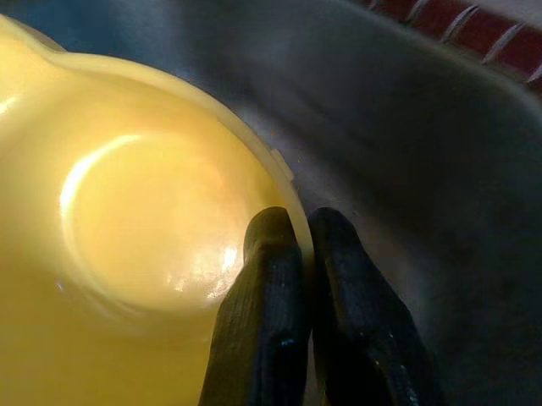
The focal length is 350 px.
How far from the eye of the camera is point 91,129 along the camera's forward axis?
0.387ft

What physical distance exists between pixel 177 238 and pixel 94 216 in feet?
0.11

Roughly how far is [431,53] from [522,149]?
59 mm

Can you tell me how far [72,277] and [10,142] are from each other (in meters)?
0.05

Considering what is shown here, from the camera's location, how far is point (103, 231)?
5.10 inches

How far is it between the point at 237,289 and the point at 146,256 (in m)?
0.07

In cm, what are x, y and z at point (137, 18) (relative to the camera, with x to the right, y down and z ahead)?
(-9.9, -13.2, 24.5)

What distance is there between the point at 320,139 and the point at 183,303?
180 millimetres

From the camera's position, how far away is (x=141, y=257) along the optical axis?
128 mm

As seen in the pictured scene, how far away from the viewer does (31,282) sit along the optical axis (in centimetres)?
12.7

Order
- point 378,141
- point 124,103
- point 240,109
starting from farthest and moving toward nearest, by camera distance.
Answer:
point 240,109 → point 378,141 → point 124,103

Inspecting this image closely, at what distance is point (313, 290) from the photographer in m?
0.07

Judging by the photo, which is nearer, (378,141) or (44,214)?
(44,214)

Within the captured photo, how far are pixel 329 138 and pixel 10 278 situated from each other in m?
0.21

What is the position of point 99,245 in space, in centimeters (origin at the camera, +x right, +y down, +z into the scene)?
(-6.7, 1.7, 13.0)

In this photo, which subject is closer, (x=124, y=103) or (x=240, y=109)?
(x=124, y=103)

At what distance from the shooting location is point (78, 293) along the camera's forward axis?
132 mm

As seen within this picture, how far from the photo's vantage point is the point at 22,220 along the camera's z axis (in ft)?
0.41

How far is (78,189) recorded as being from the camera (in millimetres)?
128

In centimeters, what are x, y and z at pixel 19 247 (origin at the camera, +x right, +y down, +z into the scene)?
(-9.4, 1.7, 12.5)

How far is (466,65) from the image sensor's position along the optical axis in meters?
0.15

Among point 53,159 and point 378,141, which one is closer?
point 53,159

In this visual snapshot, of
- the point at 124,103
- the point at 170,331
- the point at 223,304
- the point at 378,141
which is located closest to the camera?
the point at 223,304
